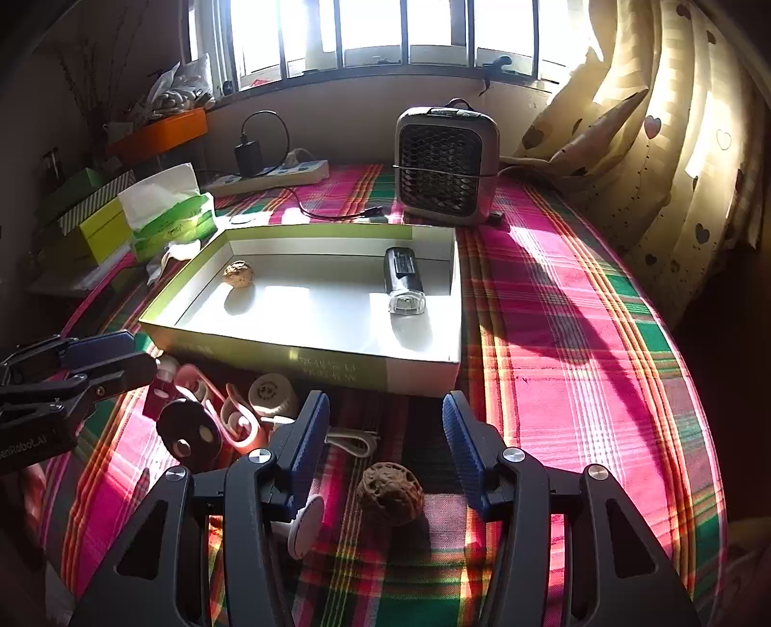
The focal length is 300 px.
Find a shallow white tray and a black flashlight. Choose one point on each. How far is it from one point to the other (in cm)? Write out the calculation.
Shallow white tray: pixel (337, 360), depth ≈ 15.6 cm
Black flashlight: pixel (403, 279), depth ≈ 21.5 cm
Difference across the image ≈ 6.5 cm
Depth difference = 21.5 - 15.6 = 5.9 cm
Straight-line distance = √(difference across the image² + depth difference²) = √(6.5² + 5.9²) = 8.8 cm
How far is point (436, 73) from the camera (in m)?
0.43
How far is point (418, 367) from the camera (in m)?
0.15
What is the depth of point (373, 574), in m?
0.10
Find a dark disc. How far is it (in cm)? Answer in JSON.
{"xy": [191, 434], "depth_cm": 13.3}
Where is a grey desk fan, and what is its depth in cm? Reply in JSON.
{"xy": [445, 166], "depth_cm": 27.3}
